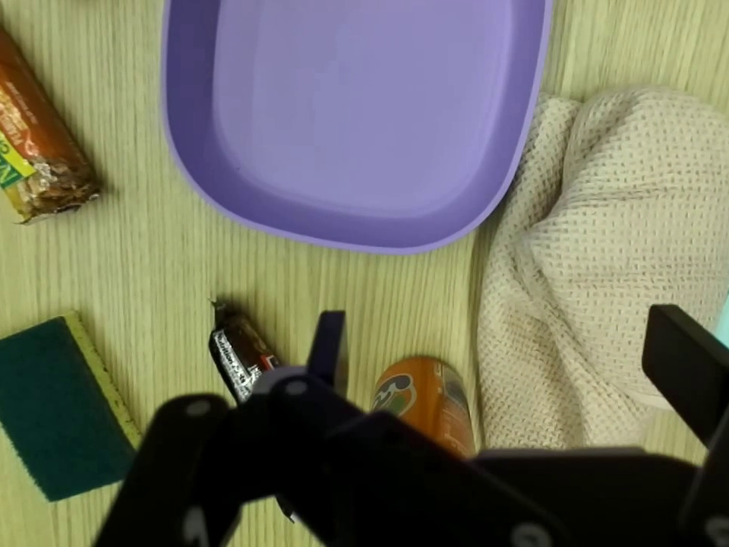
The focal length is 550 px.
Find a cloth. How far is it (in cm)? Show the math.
Location: (623, 251)
Endpoints: (493, 238), (718, 315)
Size in the image = √((718 - 493)² + (315 - 238)²) = 238 px
Physical size ≈ 11.5 cm
Distance from the camera = focal length · physical size / size in the image = 550 · 11.5 / 238 = 26.6 cm
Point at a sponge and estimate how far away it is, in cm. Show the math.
Location: (54, 410)
Endpoints: (17, 332), (101, 487)
Size in the image = √((101 - 17)² + (487 - 332)²) = 176 px
Physical size ≈ 10.9 cm
Distance from the camera = focal length · physical size / size in the image = 550 · 10.9 / 176 = 34.1 cm
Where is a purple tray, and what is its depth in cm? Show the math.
Location: (364, 113)
Endpoints: (165, 127), (528, 127)
Size in the image = 528 - 165 = 363 px
Physical size ≈ 18.2 cm
Distance from the camera = focal length · physical size / size in the image = 550 · 18.2 / 363 = 27.6 cm
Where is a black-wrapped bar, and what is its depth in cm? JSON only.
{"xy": [239, 355], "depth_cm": 31.2}
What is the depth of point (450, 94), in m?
0.297
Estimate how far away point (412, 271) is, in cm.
32.4
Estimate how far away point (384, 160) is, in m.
0.307
